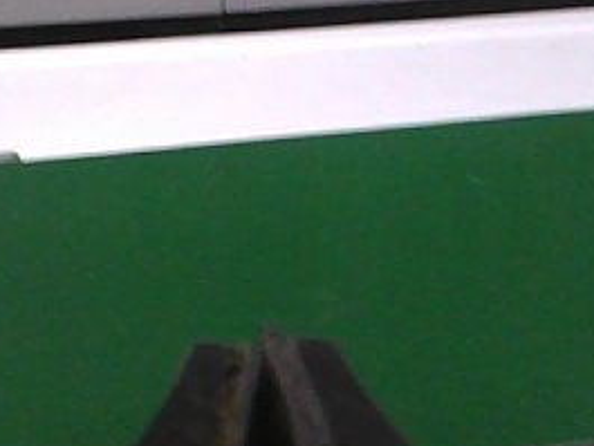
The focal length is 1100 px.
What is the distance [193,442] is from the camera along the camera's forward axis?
0.10m

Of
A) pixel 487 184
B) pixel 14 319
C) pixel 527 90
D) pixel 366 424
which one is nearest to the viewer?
pixel 366 424

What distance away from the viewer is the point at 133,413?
324 mm

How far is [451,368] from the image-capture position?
0.34 metres

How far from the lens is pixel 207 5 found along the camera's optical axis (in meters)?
0.59

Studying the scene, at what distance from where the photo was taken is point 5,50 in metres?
0.58

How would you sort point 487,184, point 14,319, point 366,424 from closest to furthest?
point 366,424 → point 14,319 → point 487,184

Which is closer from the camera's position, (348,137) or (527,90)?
(348,137)

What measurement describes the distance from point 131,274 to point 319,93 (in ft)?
0.72

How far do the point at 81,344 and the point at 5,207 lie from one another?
0.07 meters

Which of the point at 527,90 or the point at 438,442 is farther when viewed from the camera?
the point at 527,90

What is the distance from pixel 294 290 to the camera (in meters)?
0.36

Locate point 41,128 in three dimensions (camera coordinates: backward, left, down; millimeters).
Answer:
(-529, 124, -46)

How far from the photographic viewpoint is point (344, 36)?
596 millimetres

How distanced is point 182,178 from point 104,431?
113mm

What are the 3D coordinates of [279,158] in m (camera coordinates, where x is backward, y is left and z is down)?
(-0.411, 0.007, -0.024)

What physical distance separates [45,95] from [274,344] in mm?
455

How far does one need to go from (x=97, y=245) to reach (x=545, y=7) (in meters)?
0.36

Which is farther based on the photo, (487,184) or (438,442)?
(487,184)

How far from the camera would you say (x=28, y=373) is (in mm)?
333

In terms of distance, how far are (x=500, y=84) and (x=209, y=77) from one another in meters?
0.15

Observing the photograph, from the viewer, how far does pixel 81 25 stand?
58.8 cm

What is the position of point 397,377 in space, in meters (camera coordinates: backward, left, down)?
(-0.337, -0.030, 0.047)
